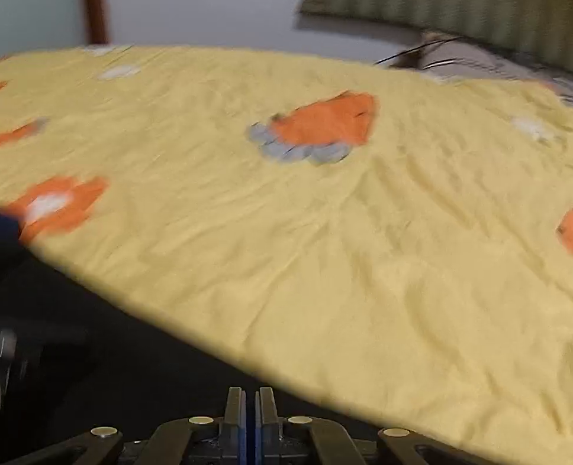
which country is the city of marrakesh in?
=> marrakesh is in morocco.
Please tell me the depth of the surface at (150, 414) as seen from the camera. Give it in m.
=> 0.163m
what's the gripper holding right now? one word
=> nothing
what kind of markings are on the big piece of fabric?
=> it has scattered orange, grey and white shapes on it.
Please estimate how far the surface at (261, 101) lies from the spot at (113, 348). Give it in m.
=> 0.350m
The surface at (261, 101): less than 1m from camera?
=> Yes
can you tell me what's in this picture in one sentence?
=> a robot gripper is in front of a big yellow sheet with orange, grey and white shapes on it, with a dark area at the lower left and something ribbed and greenish at the top right.
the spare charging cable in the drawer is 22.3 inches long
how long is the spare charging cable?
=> it's 22.3 inches long.
